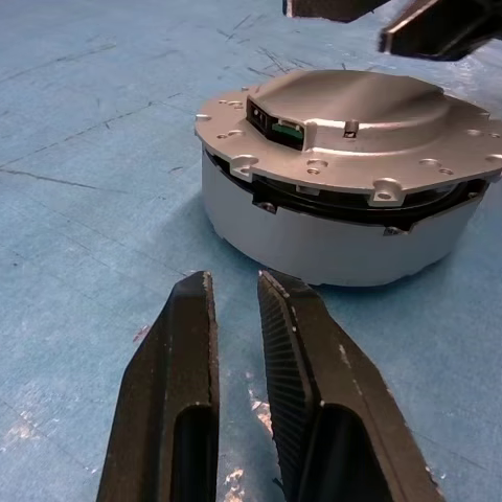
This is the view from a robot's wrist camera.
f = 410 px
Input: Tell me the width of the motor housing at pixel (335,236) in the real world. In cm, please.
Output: approximately 8.6cm
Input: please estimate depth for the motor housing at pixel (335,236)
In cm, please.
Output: approximately 11.5cm
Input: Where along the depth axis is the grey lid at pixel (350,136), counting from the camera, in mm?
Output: approximately 114mm
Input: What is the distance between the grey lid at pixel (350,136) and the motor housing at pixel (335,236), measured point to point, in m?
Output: approximately 0.028m
